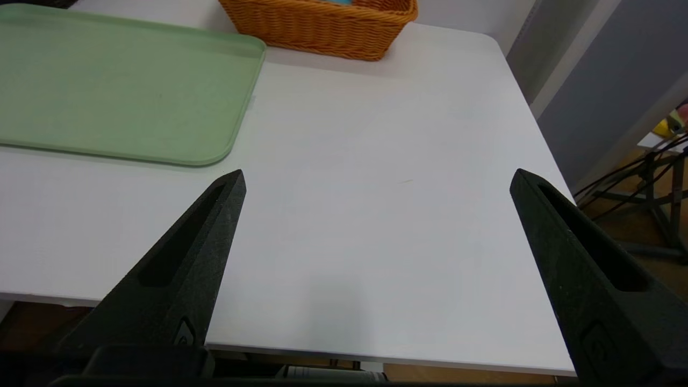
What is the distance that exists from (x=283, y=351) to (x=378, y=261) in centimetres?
11.2

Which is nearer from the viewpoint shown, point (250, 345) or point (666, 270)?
point (250, 345)

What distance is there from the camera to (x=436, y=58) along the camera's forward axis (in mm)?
578

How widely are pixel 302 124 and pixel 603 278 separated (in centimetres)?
38.4

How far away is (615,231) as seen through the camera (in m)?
1.41

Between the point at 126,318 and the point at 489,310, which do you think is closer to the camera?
the point at 126,318

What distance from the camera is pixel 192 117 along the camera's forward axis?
408 mm

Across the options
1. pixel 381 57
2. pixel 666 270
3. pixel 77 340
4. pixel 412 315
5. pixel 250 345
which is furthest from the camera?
pixel 666 270

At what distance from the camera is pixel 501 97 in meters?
0.53

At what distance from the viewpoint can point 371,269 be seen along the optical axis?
316mm

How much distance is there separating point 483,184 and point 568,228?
1.079ft

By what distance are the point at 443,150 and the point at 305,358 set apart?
28.8 cm

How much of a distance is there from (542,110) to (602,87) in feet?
0.37

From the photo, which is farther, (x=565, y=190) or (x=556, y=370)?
(x=565, y=190)

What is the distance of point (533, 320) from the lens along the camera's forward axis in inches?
11.96

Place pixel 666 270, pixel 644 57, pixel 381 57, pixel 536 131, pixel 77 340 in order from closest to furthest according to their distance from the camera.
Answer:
pixel 77 340 < pixel 536 131 < pixel 381 57 < pixel 644 57 < pixel 666 270

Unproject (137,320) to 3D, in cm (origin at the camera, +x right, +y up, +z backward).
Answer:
(-3.9, -2.3, -6.5)

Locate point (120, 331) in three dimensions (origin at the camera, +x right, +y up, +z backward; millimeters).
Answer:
(-41, -25, -62)

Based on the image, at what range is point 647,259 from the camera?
4.358ft

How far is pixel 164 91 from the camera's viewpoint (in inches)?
17.01

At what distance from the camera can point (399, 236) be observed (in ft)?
1.12

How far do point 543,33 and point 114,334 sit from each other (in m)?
0.84

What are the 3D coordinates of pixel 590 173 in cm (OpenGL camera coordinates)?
(61.3, 5.5, -86.8)
